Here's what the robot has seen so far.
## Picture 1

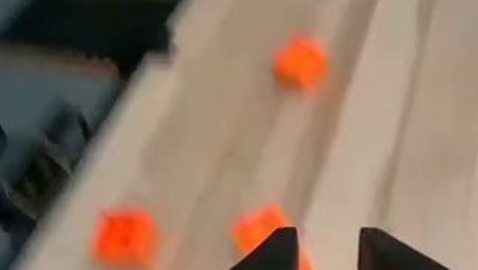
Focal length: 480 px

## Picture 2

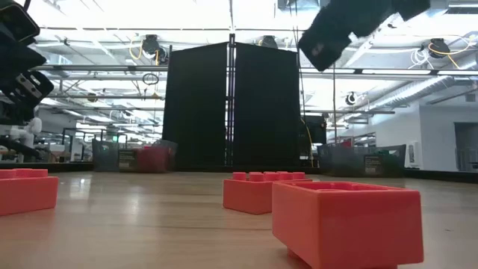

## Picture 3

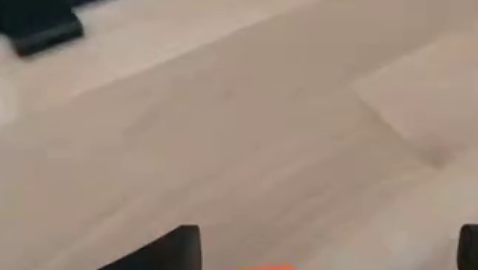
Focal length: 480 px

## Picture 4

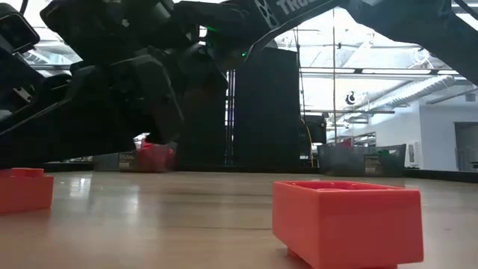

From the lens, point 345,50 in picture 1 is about 15.6 inches away.
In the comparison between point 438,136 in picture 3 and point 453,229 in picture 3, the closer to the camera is point 453,229 in picture 3.
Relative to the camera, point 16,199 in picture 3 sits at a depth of 5.6 inches.
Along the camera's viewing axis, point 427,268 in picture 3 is 5.1 inches out.
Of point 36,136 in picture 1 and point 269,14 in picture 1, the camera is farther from point 269,14 in picture 1.
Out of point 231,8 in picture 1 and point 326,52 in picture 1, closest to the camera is point 326,52 in picture 1.
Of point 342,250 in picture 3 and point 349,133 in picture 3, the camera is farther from point 349,133 in picture 3.
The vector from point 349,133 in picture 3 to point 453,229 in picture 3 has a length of 1.8 inches.
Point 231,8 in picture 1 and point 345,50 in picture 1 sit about 5.5 inches from each other.
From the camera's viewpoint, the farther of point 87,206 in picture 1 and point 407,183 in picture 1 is point 87,206 in picture 1.
